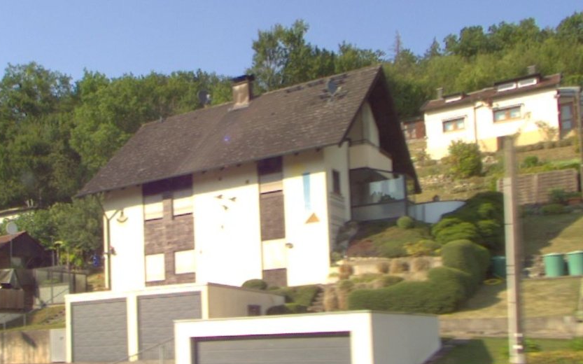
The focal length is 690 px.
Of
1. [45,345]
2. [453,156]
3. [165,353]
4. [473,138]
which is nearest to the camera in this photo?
[165,353]

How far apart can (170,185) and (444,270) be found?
14240 millimetres

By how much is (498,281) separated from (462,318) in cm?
615

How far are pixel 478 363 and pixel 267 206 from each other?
14329 mm

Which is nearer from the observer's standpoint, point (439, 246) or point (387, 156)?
point (439, 246)

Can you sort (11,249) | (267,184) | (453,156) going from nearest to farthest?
1. (267,184)
2. (11,249)
3. (453,156)

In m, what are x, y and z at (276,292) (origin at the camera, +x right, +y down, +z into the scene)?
(-0.61, 4.17, 27.30)

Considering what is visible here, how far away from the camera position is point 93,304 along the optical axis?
76.9 feet

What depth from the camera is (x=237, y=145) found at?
106ft

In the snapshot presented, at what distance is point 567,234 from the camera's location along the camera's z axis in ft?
111

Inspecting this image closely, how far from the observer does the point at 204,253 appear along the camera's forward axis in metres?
31.7

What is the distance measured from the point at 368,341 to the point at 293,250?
49.8 feet

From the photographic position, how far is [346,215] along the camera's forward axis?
103 ft

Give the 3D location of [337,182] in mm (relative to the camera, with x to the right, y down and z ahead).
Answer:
(1921, 60, 31195)

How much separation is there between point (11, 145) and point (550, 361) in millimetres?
67161

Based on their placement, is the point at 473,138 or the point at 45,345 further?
the point at 473,138

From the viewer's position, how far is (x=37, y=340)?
2425cm

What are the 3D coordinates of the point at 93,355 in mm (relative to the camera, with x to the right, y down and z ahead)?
(-6963, 5818, 23128)

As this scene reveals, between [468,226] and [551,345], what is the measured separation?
10.5 m

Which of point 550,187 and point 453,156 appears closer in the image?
point 550,187

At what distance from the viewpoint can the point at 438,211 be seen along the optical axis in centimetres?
3382

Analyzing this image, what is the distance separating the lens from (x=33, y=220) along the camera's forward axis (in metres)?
48.4

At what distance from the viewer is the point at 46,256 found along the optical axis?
44.7m
